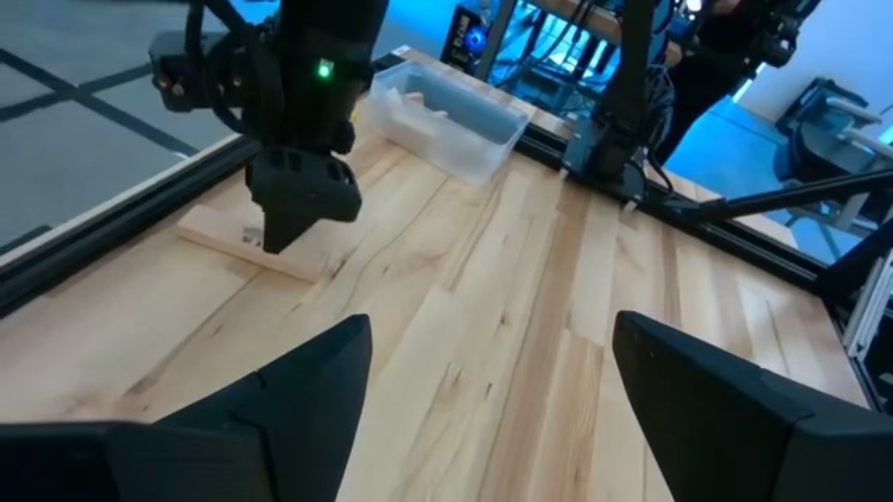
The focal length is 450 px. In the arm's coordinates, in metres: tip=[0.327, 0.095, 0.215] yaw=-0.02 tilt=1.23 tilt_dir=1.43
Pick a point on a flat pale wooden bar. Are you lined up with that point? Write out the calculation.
Flat pale wooden bar: at (247, 241)
Where the gripper would land if it went straight down: below the picture
Error right in the picture ~ -0.127 m
Error up in the picture ~ 0.229 m
Picture right, in the arm's axes = (cos(yaw), sin(yaw)) = (cos(-0.02), sin(-0.02)) = (1.000, -0.020)
Picture up, in the arm's axes = (-sin(yaw), cos(yaw)) = (0.020, 1.000)
Move = error right * picture right + error up * picture up = -0.127 * (1.000, -0.020) + 0.229 * (0.020, 1.000) = (-0.122, 0.232) m
New position = tip + move = (0.327, 0.095) + (-0.122, 0.232) = (0.205, 0.327) m
Distance to move = sqrt((-0.122)**2 + 0.232**2) = 0.262 m
Lined up (within 0.02 m)? 0.262 >= 0.02, so no
